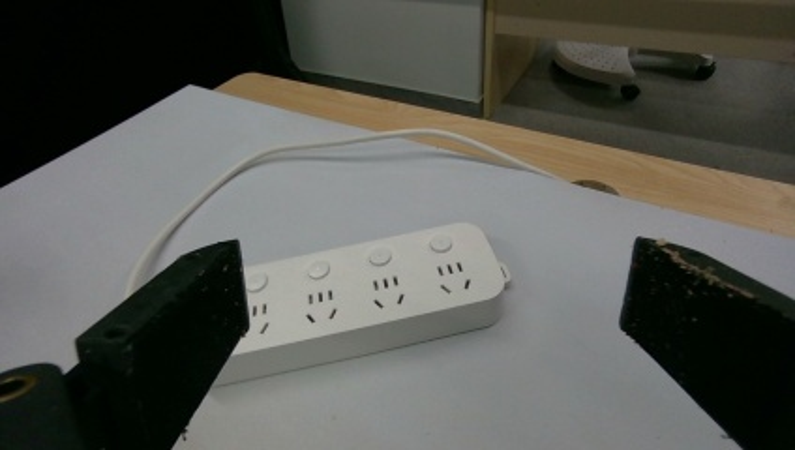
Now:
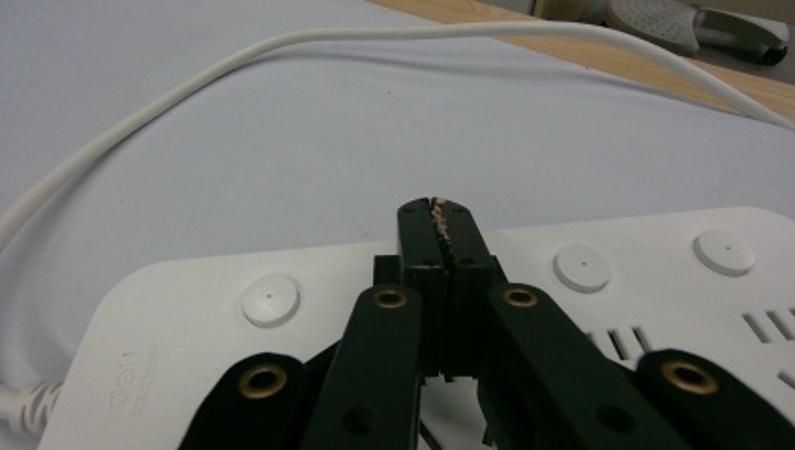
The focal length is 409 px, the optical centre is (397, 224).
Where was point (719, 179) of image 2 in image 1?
[490, 207]
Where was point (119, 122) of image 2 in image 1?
[176, 214]
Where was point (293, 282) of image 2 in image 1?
[265, 275]
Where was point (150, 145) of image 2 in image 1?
[195, 225]
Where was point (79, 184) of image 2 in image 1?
[162, 250]
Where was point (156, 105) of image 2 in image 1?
[195, 202]
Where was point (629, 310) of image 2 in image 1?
[394, 270]
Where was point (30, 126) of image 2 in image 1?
[128, 222]
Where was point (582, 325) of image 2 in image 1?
[373, 278]
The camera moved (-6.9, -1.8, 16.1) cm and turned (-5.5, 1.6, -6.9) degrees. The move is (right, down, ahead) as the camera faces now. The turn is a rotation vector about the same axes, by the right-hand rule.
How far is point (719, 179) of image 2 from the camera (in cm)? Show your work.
Match in image 1: (490, 207)
Lens distortion: small
Corrected for the turn = (490, 207) rotated by (5.5, -1.6, 6.9) degrees = (482, 178)
Shift in x = 482 - 719 = -237 px
Pixels from centre = 482 - 397 = 85 px
Depth = (focal length * move right - pixels from centre * move ahead) / shift = (409 * (-6.9) - 85 * 16.1) / (-237) = (-2822.1 - 1368.5) / (-237) = -4190.6 / (-237) = 17.7 cm
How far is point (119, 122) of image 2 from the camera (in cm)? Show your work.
Match in image 1: (176, 214)
Lens distortion: small
Corrected for the turn = (176, 214) rotated by (5.5, -1.6, 6.9) degrees = (164, 146)
Shift in x = 164 - 119 = 45 px
Pixels from centre = 164 - 397 = -233 px
Depth = (focal length * move right - pixels from centre * move ahead) / shift = (409 * (-6.9) - (-233) * 16.1) / 45 = (-2822.1 - (-3751.3)) / 45 = 929.2 / 45 = 20.6 cm
